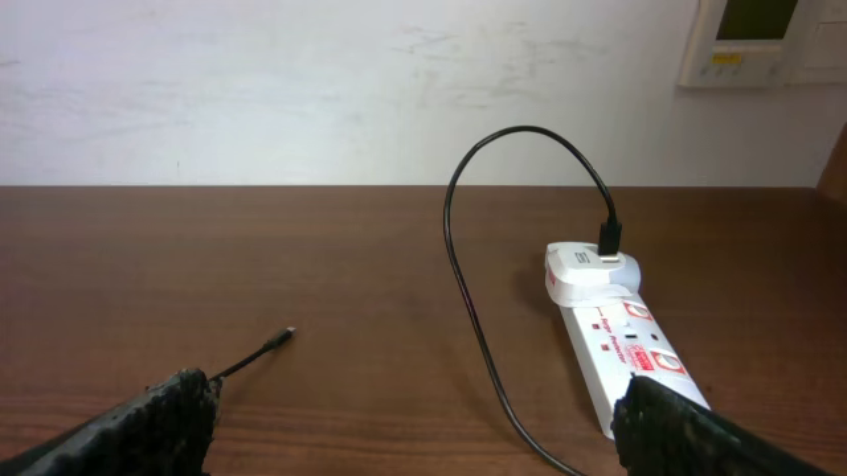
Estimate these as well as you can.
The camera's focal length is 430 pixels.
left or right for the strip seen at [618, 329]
Right
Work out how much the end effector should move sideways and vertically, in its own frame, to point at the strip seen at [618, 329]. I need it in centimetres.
Right 14.7 cm / down 12.5 cm
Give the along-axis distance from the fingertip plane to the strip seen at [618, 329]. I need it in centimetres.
~19.1 cm
